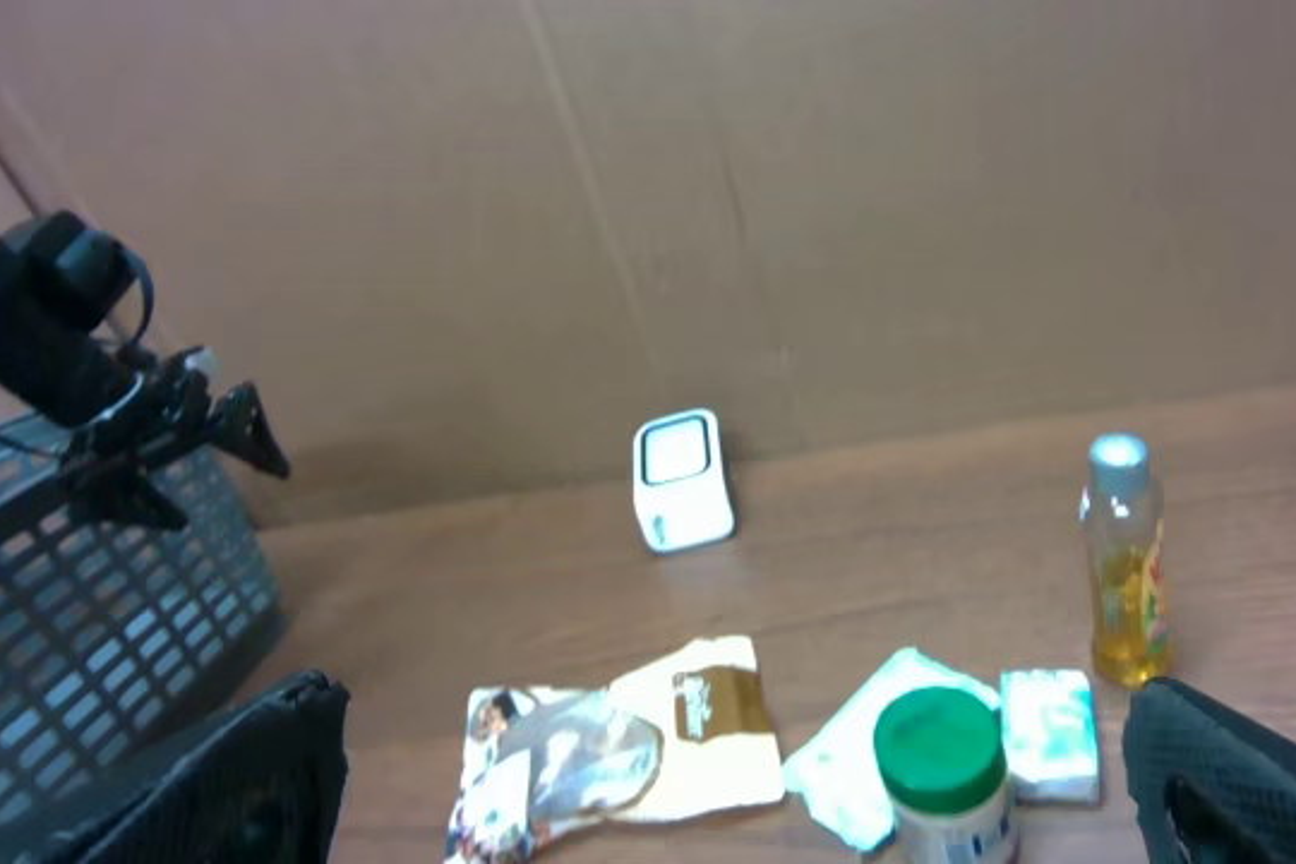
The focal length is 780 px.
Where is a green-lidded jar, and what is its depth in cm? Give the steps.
Location: (939, 754)
Endpoints: (889, 790), (1007, 766)
Size in pixels = √((1007 − 889)² + (790 − 766)²) = 120 px
Real size ≈ 5.9 cm
Distance from the camera = focal length × real size / size in pixels = 780 × 5.9 / 120 = 38.4 cm
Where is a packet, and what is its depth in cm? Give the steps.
Location: (642, 752)
Endpoints: (462, 783), (767, 716)
Size in pixels = √((767 − 462)² + (783 − 716)²) = 312 px
Real size ≈ 21.9 cm
Distance from the camera = focal length × real size / size in pixels = 780 × 21.9 / 312 = 54.8 cm
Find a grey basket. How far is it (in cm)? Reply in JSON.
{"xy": [133, 608], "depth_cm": 66.4}
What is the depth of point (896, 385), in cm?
80.9
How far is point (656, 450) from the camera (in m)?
0.791
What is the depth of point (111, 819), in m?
0.061
